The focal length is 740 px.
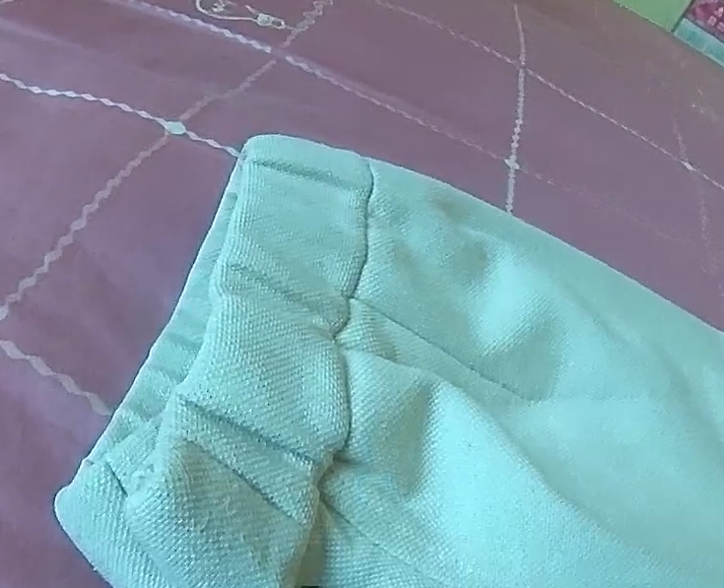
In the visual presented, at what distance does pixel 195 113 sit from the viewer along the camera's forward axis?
31.5 centimetres

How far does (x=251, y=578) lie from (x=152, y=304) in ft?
0.335

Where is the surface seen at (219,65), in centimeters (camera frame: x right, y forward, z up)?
(-7.3, 37.1, 12.1)

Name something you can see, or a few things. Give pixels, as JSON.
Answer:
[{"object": "elastic waistband", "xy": [248, 387]}]

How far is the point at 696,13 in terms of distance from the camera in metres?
1.748

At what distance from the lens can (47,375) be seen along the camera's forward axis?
0.175 m

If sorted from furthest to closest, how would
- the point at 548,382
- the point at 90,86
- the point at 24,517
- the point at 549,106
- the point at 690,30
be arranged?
the point at 690,30 → the point at 549,106 → the point at 90,86 → the point at 548,382 → the point at 24,517

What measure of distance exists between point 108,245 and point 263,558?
0.418 feet

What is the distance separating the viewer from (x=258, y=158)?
0.216 metres

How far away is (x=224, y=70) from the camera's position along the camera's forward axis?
369 mm

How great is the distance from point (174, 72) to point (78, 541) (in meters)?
0.262

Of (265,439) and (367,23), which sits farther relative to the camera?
(367,23)

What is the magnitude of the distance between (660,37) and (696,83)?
244 mm

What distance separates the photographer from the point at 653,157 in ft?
1.768

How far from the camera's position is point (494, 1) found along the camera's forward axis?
26.86 inches

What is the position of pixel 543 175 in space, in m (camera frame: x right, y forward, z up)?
(0.105, 0.427, 0.072)

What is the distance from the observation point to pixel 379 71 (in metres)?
0.443

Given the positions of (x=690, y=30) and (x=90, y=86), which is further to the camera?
(x=690, y=30)
